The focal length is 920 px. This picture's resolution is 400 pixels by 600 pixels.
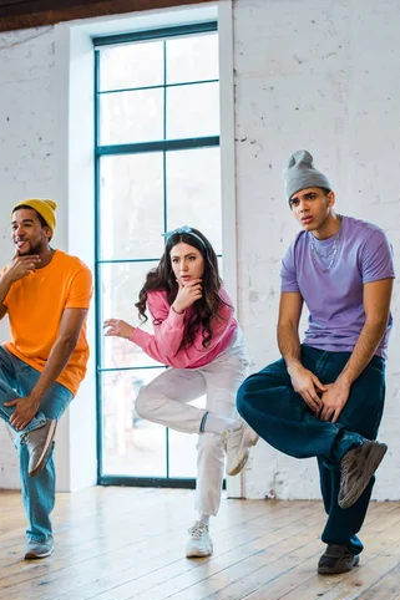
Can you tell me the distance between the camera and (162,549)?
11.8ft

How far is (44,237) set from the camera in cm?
382

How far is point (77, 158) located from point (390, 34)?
6.27 ft

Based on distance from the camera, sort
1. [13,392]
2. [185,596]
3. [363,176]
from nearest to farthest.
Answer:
[185,596]
[13,392]
[363,176]

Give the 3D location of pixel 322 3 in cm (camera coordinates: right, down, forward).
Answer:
(65, -159, 488)

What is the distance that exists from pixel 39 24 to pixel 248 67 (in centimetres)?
137

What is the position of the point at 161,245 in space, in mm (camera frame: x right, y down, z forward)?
(-230, -323, 5442)

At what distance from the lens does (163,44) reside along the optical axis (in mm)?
5464

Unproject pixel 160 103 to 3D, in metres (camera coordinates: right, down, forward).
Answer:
(-0.24, -1.17, 5.46)

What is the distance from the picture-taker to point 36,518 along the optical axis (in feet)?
11.7

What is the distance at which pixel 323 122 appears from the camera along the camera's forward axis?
15.9 feet

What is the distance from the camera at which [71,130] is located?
534 centimetres

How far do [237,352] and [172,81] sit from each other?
2.27m

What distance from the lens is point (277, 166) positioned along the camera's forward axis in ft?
16.2

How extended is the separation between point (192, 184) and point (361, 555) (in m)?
2.62

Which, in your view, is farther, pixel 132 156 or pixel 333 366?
pixel 132 156

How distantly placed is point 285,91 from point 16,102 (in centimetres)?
166

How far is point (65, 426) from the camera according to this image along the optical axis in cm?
521

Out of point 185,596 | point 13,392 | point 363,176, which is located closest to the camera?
point 185,596

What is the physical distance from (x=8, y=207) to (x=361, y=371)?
2912mm

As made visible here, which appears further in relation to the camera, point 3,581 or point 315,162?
point 315,162

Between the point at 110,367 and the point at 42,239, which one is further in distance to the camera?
the point at 110,367

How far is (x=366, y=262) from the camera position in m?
3.24
